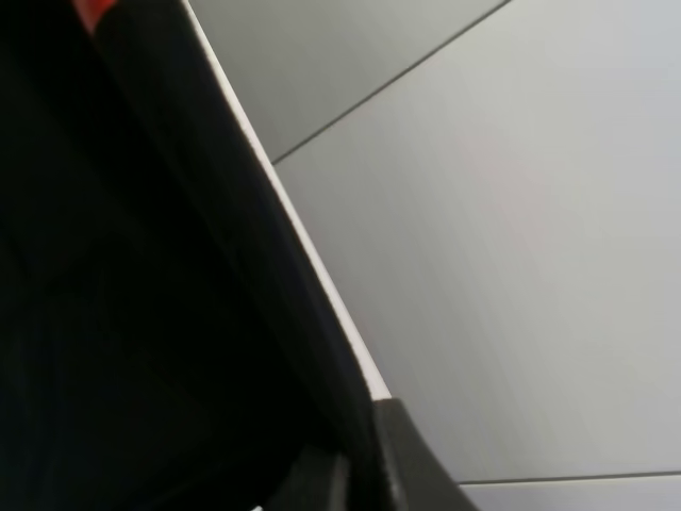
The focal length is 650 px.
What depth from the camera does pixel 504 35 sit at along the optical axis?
0.498 metres

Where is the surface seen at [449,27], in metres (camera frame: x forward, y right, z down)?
(0.521, 0.085, -0.183)

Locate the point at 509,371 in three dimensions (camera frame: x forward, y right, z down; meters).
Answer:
(0.587, 0.150, 0.103)

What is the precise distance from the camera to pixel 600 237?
49.7cm

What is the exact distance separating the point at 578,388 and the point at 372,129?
29.0 cm

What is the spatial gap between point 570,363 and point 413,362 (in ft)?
0.537

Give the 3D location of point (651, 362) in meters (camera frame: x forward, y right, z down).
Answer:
(0.500, 0.236, 0.081)

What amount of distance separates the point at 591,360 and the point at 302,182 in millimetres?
327

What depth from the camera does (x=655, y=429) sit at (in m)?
0.513

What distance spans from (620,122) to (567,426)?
261 mm

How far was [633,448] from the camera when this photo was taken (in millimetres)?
530

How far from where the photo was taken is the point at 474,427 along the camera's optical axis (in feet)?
2.069

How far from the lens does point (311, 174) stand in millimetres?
666

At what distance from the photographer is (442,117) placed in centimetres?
55.5

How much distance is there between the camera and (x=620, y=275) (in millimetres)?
495

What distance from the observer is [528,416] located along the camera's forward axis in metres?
0.587

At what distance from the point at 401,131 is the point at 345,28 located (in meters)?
0.102

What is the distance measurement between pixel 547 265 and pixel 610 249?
0.174 feet
